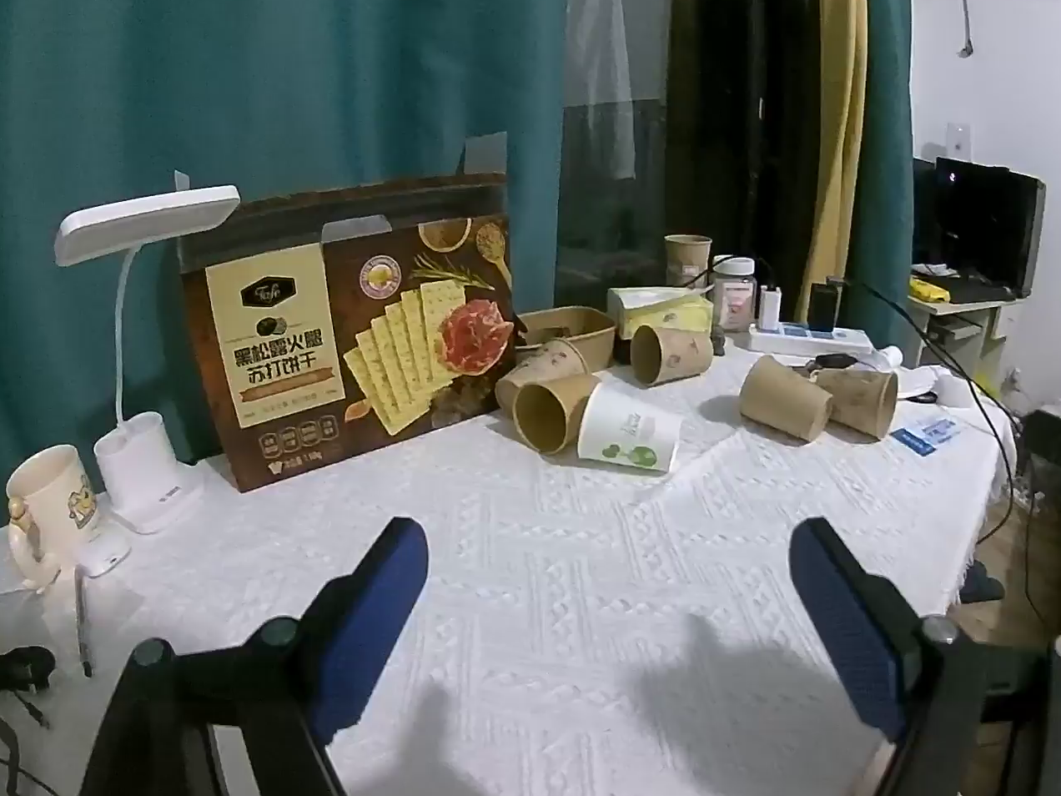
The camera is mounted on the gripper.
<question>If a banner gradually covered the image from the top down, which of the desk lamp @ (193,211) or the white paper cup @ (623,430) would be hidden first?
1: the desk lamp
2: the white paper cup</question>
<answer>1</answer>
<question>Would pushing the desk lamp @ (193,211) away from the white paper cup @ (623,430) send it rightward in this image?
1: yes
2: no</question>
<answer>2</answer>
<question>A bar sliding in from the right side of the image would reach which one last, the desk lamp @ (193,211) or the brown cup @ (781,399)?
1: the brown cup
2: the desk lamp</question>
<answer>2</answer>
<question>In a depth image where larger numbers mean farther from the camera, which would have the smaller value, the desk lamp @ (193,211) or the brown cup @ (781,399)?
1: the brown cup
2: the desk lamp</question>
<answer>2</answer>
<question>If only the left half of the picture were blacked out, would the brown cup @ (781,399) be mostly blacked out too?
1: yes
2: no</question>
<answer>2</answer>
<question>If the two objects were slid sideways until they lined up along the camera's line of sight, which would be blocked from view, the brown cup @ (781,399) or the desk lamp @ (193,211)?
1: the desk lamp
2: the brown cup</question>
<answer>2</answer>
